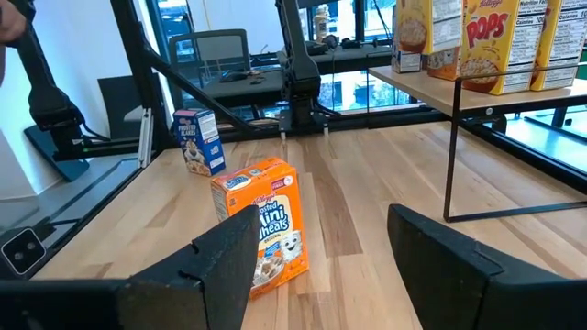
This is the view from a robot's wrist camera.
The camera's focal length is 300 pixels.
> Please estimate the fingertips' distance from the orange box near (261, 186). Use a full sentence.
The Euclidean distance from the gripper fingertips to the orange box near (261, 186) is 16.7 cm.
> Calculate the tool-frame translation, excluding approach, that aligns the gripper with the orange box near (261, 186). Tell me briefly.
Move the gripper 4.5 cm left and 5.7 cm down.
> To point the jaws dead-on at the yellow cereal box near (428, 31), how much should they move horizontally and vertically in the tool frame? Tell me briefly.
Go 13.1 cm right and 7.9 cm up.
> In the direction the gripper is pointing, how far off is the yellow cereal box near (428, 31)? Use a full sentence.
Only counting the approach direction, the yellow cereal box near (428, 31) is forward of the fingertip plane by 26.3 cm.
